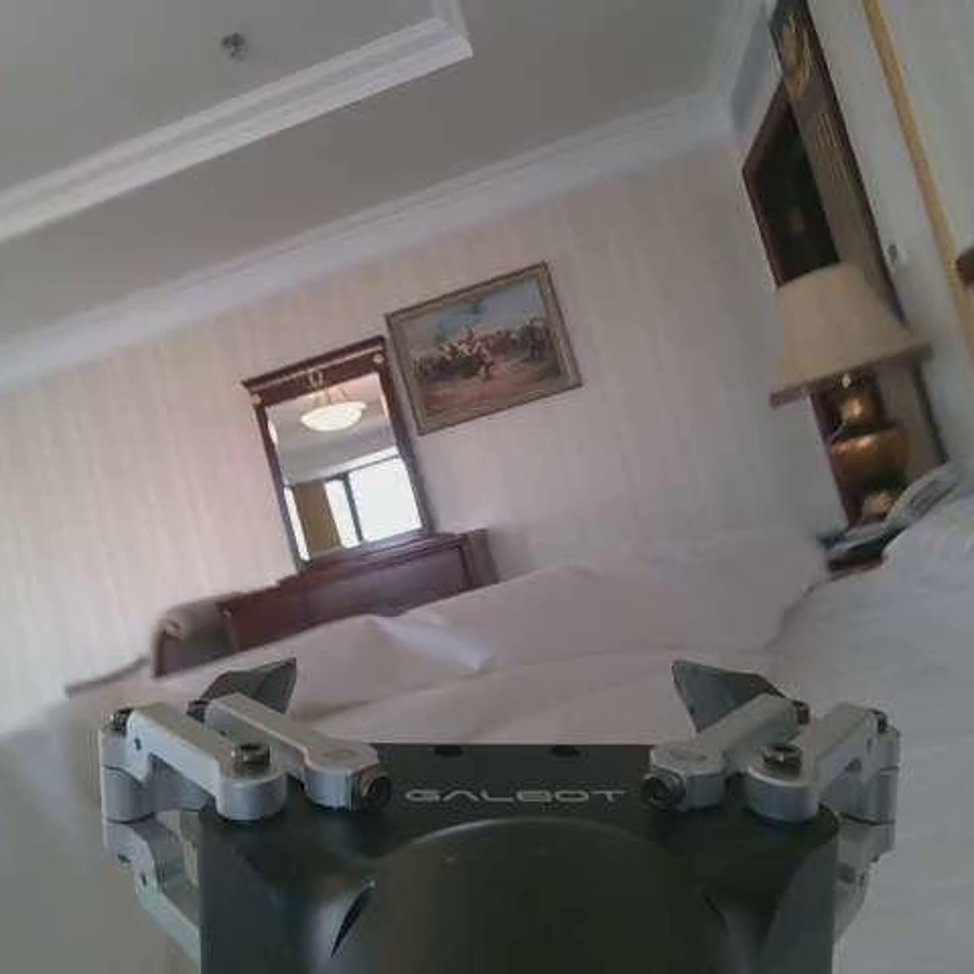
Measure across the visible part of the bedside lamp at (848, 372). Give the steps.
Physical span ≈ 58.0 cm
Edge pixels: (782, 286), (908, 450)
Span in pixels = √((908 − 782)² + (450 − 286)²) = 207 px
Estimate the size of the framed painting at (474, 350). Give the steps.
Physical span ≈ 78.6 cm
Edge pixels: (402, 373), (563, 324)
Span in pixels = √((563 − 402)² + (373 − 324)²) = 168 px
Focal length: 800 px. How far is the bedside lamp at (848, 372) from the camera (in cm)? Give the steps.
Distance = focal length × physical span ÷ span in pixels = 800 × 58.0 ÷ 207 = 224.2 cm
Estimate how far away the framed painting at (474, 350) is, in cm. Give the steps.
Distance = focal length × physical span ÷ span in pixels = 800 × 78.6 ÷ 168 = 374.3 cm
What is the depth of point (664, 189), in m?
3.57
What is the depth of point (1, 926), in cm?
31.9
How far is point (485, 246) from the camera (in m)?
3.73
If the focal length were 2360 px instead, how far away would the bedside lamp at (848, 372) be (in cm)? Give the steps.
Distance = focal length × physical span ÷ span in pixels = 2360 × 58.0 ÷ 207 = 661.3 cm
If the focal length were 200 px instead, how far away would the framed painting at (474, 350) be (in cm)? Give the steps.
Distance = focal length × physical span ÷ span in pixels = 200 × 78.6 ÷ 168 = 93.6 cm
